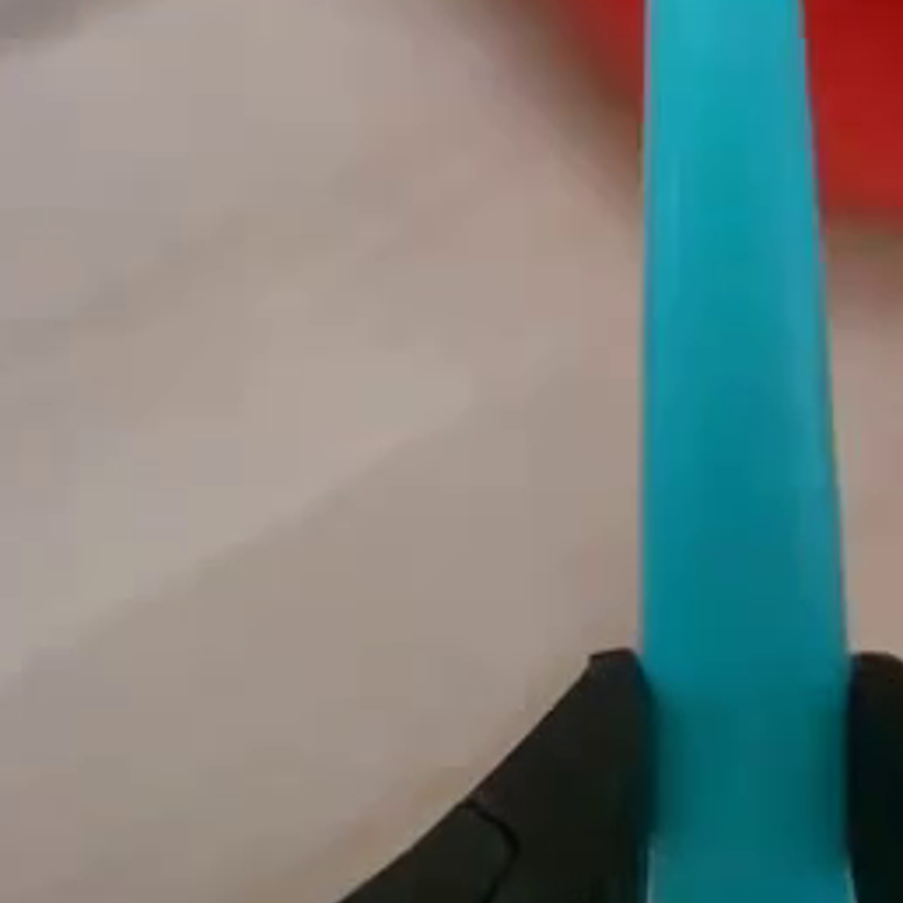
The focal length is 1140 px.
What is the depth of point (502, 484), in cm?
17.5
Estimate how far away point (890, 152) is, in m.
0.19
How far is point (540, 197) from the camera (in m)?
0.18
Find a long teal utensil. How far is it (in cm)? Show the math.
Location: (740, 460)
Opposite edges: (645, 465), (830, 461)
Size in pixels = √((830 − 645)² + (465 − 461)²) = 185 px
Physical size ≈ 1.7 cm
Depth = focal length × physical size ÷ size in pixels = 1140 × 1.7 ÷ 185 = 10.5 cm
